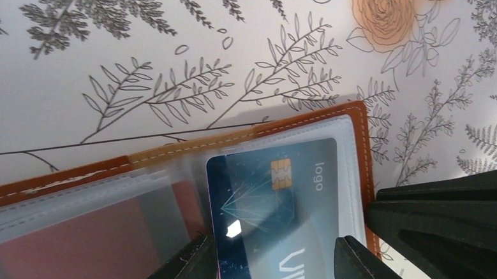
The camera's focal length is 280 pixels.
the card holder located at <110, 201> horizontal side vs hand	Left.
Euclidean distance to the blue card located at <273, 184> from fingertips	2 cm.
